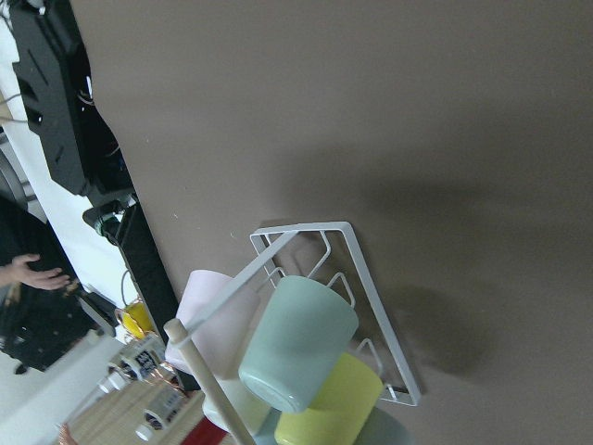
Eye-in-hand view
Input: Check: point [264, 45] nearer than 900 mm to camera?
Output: yes
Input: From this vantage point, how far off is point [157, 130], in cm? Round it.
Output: 53 cm
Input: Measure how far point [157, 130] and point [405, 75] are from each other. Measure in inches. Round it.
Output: 13 in
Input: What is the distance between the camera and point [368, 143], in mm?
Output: 360 mm
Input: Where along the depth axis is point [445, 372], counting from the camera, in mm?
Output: 416 mm
